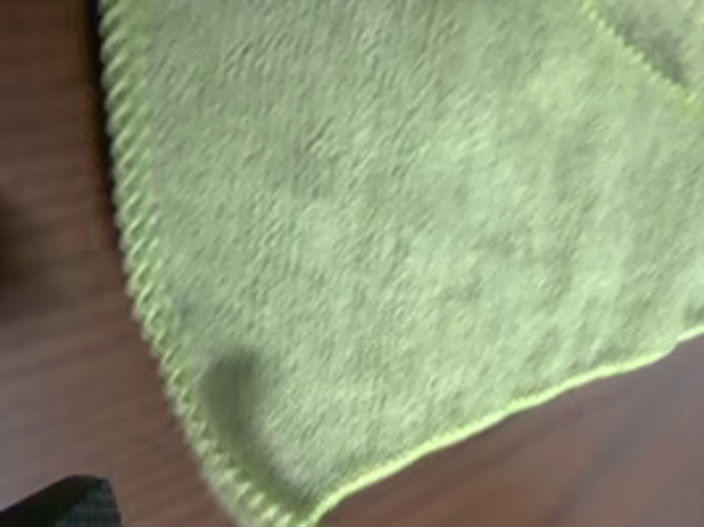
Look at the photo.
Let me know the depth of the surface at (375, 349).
About 0.164 metres from the camera.
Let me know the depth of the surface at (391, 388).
About 0.170 metres from the camera.
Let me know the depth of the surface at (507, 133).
About 0.166 metres from the camera.
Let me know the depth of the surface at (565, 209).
About 0.186 metres from the camera.
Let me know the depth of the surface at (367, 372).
About 0.165 metres from the camera.
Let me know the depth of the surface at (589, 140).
About 0.182 metres from the camera.
